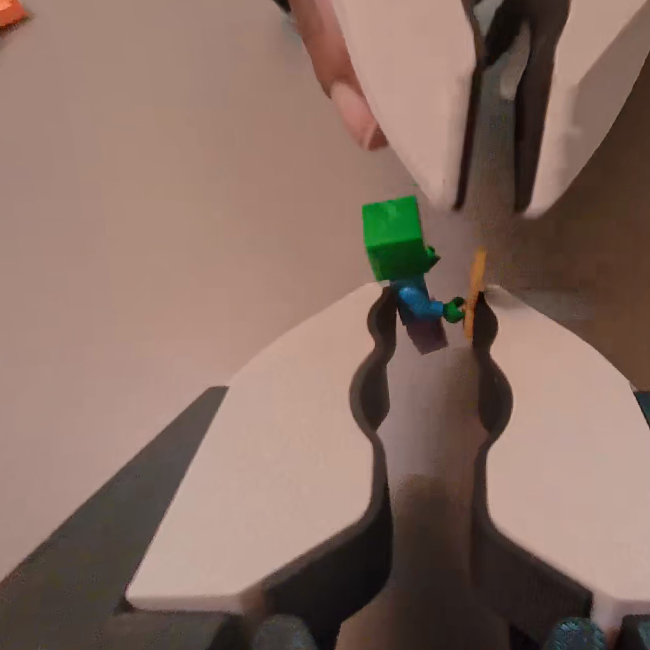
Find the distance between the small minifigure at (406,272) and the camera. 121 millimetres
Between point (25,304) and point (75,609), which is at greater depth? Point (25,304)
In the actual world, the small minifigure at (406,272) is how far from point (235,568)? 72 millimetres
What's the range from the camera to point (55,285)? 218 millimetres
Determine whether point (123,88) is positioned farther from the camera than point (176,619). Yes
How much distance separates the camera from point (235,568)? 68 millimetres
